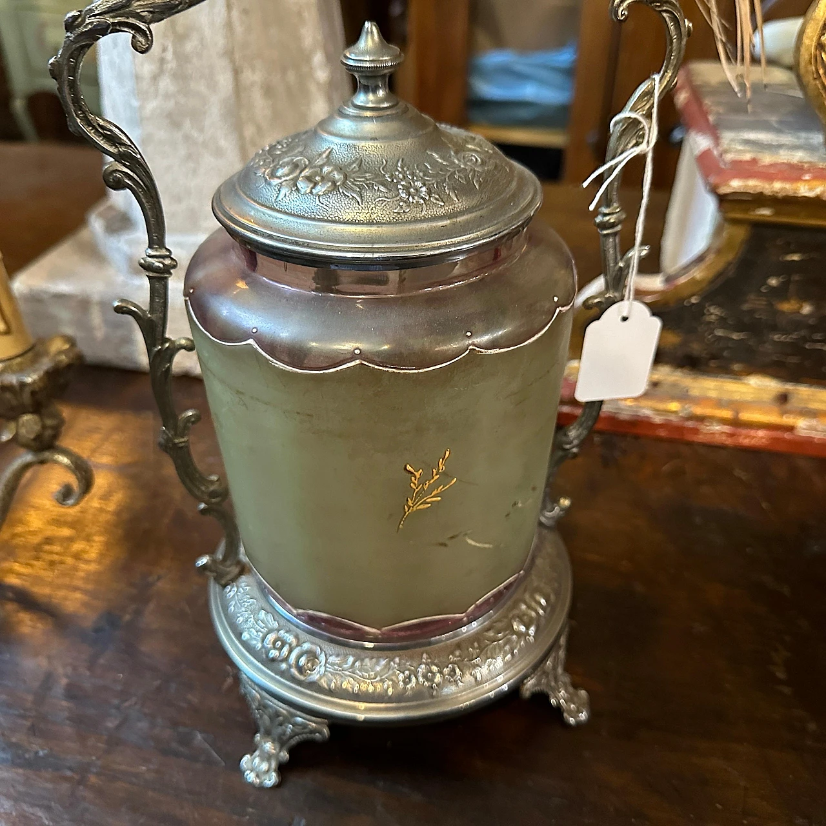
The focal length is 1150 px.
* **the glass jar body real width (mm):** 132
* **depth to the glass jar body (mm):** 414
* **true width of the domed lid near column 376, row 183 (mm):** 113
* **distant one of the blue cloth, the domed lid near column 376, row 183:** blue cloth
